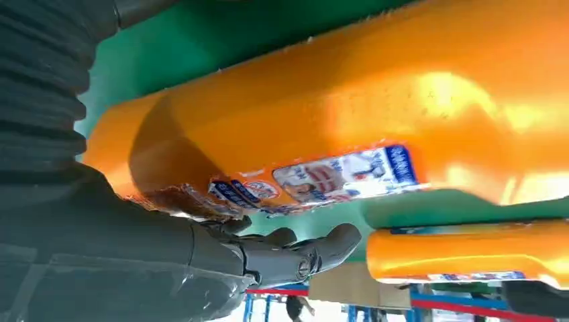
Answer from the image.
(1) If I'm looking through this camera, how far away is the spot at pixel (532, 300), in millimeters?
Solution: 651
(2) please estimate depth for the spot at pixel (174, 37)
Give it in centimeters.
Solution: 13.3
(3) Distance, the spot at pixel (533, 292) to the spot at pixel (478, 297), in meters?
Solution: 1.297
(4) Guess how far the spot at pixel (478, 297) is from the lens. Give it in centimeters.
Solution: 169.7
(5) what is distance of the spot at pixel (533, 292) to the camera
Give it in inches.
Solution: 25.7
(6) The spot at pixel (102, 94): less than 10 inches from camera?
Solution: Yep.
